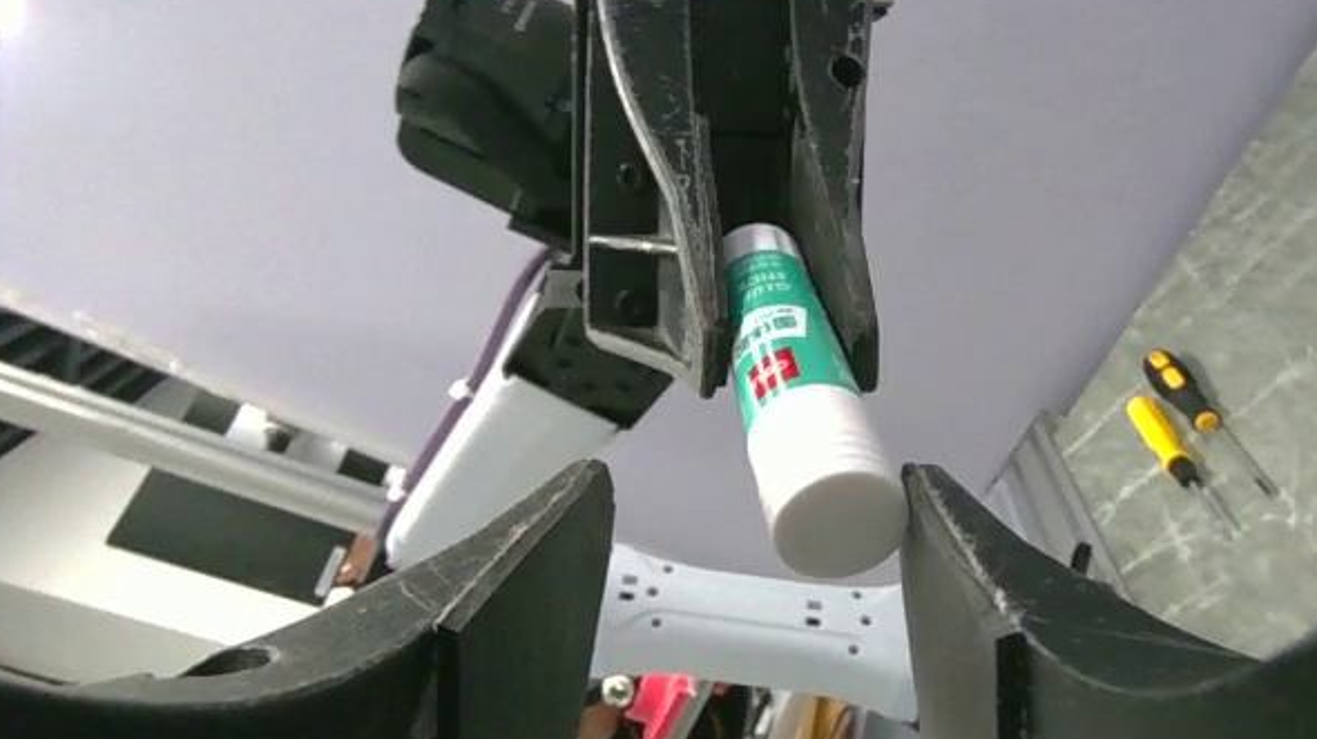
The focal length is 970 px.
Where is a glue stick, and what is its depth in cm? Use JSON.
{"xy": [833, 496], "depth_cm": 13.0}
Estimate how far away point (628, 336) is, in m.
0.23
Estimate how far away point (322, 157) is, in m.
0.76
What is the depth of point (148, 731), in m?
0.04
